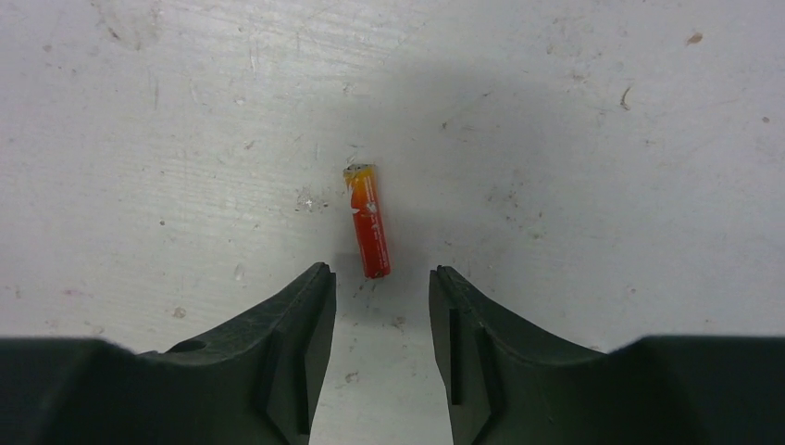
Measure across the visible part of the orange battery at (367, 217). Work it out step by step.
True size ≈ 4.3 cm
Edges: (357, 164), (380, 277)
Apparent size = sqrt((380 - 357)^2 + (277 - 164)^2) = 115 px
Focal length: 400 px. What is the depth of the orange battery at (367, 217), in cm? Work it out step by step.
Distance from the camera = focal length * true size / apparent size = 400 * 4.3 / 115 = 15.0 cm
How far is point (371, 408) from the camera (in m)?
0.182
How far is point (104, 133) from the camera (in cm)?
14.4
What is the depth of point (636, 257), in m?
0.162
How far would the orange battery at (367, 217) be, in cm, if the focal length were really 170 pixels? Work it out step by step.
Distance from the camera = focal length * true size / apparent size = 170 * 4.3 / 115 = 6.4 cm
